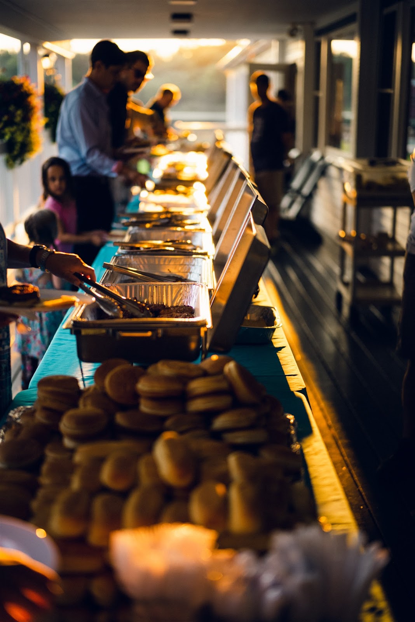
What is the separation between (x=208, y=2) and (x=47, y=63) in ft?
13.4

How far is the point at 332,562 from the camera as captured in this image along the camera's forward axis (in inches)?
27.4

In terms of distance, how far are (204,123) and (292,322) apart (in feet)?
45.2

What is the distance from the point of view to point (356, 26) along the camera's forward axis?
646cm

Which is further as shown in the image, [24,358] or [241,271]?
[24,358]

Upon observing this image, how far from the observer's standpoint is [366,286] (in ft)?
15.2

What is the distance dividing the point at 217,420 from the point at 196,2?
558cm

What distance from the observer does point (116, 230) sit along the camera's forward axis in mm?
3324

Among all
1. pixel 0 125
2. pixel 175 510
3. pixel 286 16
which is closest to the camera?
pixel 175 510

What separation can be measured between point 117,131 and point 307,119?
503 centimetres

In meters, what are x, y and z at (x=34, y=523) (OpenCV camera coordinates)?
(-0.23, 0.28, 0.86)

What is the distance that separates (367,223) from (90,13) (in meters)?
3.47

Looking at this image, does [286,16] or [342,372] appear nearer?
[342,372]

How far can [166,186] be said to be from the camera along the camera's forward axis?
4496 millimetres

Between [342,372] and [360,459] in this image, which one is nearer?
[360,459]

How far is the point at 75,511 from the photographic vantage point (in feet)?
2.73

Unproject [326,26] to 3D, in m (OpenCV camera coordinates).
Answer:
(1.44, -3.45, 7.93)

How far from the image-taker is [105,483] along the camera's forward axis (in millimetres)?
874

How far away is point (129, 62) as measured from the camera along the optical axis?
4008mm

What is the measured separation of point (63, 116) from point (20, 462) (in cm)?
333

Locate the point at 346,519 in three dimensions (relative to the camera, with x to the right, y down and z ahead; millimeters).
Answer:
(220, 331, 1037)

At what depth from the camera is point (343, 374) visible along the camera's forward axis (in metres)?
3.62

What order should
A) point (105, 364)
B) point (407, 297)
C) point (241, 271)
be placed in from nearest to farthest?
1. point (105, 364)
2. point (241, 271)
3. point (407, 297)
